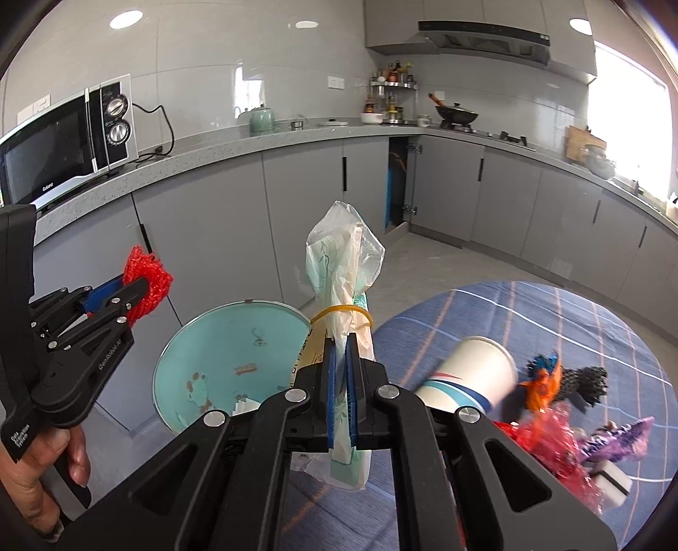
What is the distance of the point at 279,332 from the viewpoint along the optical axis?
0.38 metres

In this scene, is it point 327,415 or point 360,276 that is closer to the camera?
point 327,415

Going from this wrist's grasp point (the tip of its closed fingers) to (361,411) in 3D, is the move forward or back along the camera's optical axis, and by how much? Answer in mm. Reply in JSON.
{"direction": "back", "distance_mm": 59}

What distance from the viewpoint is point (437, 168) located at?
60.66 inches

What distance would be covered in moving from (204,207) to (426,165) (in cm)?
146.9

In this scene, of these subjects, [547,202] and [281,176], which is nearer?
[281,176]

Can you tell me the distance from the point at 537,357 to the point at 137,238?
77.3 cm

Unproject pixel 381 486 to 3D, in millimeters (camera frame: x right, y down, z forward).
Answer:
(35, 160, 150)

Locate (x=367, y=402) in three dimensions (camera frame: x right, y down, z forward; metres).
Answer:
(0.010, 0.039, 0.074)

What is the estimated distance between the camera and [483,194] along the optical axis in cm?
142.7

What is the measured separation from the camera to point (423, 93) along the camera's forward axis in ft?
5.76

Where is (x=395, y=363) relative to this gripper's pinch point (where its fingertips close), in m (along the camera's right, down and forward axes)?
(0.061, 0.051, 0.125)

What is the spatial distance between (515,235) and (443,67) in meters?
1.52

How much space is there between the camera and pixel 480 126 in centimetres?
161.9

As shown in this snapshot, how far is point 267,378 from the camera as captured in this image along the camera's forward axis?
43.9cm

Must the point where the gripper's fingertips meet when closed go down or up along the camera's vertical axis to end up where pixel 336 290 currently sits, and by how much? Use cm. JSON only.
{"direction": "up", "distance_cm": 3.0}

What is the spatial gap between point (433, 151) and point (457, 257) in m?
0.72

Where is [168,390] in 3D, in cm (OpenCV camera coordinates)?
(-21.6, 14.6, 26.4)

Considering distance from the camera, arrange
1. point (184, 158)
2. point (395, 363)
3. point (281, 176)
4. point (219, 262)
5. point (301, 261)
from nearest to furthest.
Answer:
point (395, 363) → point (184, 158) → point (219, 262) → point (281, 176) → point (301, 261)

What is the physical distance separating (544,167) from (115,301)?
1801mm

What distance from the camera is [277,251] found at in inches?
36.09

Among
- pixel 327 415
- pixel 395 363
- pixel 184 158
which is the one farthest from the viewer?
pixel 184 158

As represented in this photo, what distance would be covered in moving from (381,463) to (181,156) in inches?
26.78

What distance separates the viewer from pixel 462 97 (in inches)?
61.90

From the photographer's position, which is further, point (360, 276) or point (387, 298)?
point (387, 298)

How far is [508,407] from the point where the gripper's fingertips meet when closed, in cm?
21.2

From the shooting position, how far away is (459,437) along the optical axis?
0.06m
